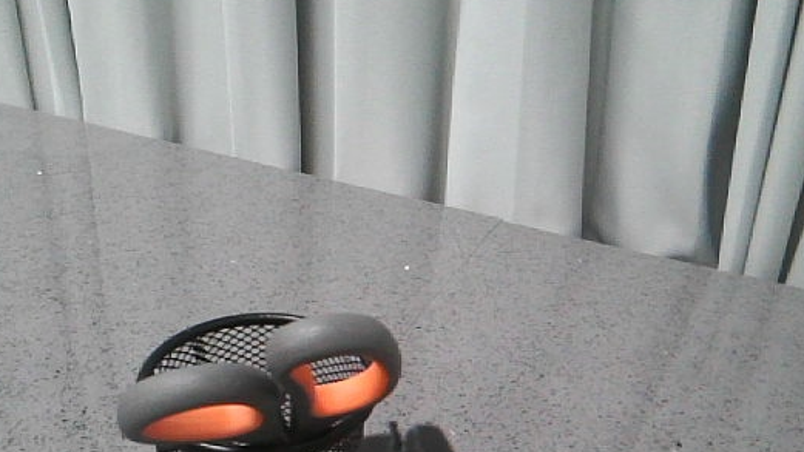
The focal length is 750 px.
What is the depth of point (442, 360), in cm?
48.3
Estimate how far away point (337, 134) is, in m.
0.746
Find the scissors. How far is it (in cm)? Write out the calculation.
Position in the image: (344, 350)
Edges: (140, 442), (395, 343)
Apparent size = sqrt((395 - 140)^2 + (442 - 343)^2) = 274 px
Real size ≈ 7.3 cm
Depth = focal length * real size / apparent size = 750 * 7.3 / 274 = 20.0 cm
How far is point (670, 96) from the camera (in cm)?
64.6
